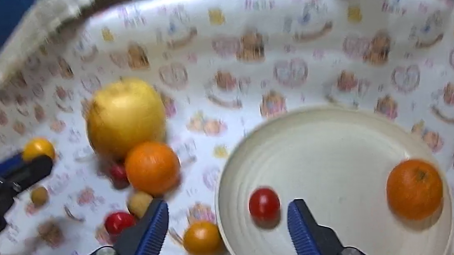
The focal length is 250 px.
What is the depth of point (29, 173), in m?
0.135
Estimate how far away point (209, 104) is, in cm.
29.5
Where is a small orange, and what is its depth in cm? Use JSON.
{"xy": [414, 184], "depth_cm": 14.6}
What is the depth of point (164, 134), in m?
0.291
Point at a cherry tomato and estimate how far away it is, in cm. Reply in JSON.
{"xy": [263, 201], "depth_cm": 17.8}
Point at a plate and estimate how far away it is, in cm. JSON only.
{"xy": [332, 156], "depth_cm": 22.0}
